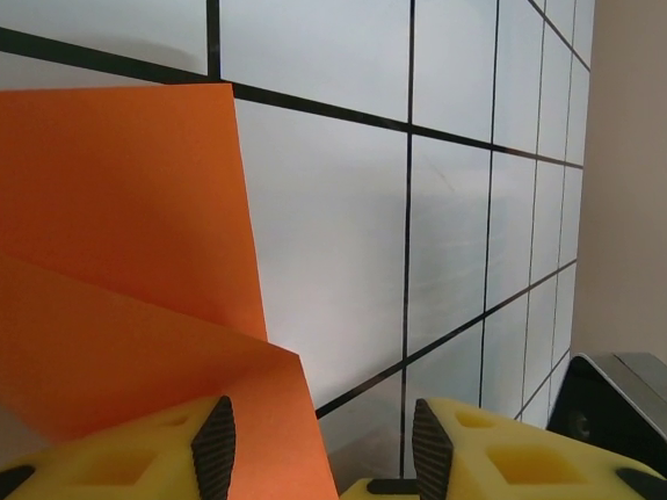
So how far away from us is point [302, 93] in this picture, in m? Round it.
0.14 metres

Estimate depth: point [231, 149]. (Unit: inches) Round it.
4 inches

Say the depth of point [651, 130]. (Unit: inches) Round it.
20 inches

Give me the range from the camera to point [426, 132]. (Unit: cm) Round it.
20 centimetres

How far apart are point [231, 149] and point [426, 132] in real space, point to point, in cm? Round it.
12 centimetres

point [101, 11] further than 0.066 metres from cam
Yep

